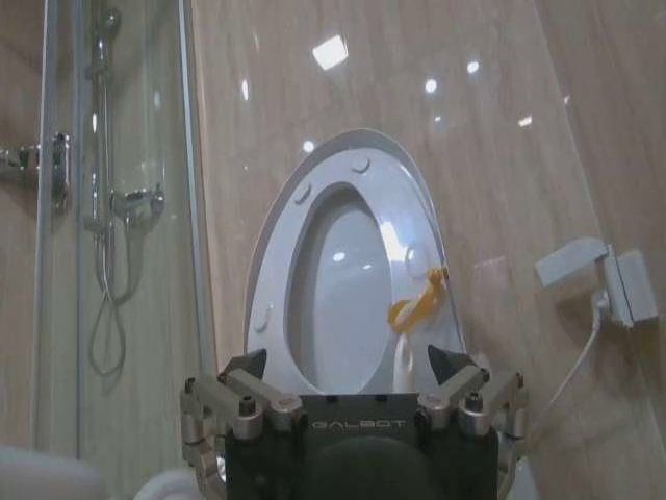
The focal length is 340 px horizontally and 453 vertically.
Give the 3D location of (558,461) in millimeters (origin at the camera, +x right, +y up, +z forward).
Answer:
(445, -311, 672)

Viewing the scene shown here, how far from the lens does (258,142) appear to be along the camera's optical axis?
1.10 meters

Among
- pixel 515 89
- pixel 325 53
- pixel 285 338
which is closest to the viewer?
pixel 285 338

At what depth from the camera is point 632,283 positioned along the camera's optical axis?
56.3 cm

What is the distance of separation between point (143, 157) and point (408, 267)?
1122 millimetres

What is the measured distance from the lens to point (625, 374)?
644 millimetres

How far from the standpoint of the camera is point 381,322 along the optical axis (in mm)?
556

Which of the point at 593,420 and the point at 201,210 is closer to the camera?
the point at 593,420

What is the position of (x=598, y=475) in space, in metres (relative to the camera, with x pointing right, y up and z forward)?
(0.501, -0.315, 0.640)

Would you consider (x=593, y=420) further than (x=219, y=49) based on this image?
No

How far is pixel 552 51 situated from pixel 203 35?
3.901 ft

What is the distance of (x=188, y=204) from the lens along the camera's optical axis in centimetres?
111.5

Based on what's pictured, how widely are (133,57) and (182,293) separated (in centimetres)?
76.0

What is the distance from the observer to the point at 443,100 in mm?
847

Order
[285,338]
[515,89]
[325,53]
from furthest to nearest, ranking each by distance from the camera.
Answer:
1. [325,53]
2. [515,89]
3. [285,338]

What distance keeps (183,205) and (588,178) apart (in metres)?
1.11

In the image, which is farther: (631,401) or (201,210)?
(201,210)

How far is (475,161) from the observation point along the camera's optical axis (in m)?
0.78

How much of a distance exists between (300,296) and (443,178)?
0.42 meters

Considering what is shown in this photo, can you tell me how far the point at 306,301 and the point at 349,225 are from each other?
138 millimetres

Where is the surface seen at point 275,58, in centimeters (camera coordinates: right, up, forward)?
(-20.8, 49.5, 112.1)

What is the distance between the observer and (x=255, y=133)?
1.11m

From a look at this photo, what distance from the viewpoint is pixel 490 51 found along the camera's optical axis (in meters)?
0.81
